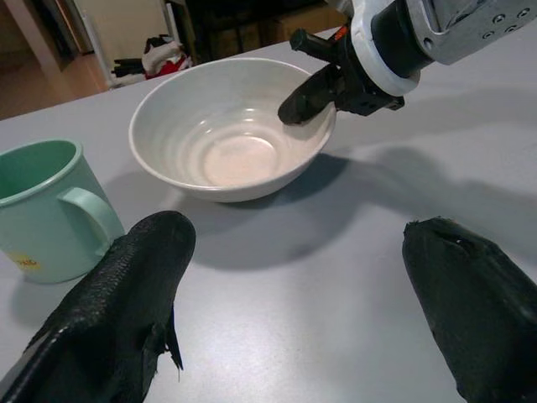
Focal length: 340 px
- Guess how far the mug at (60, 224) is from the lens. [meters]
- 0.222 meters.
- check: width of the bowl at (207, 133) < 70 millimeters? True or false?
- False.
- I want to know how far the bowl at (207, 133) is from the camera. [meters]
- 0.343 meters.
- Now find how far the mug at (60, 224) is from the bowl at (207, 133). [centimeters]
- 16.4 centimeters.
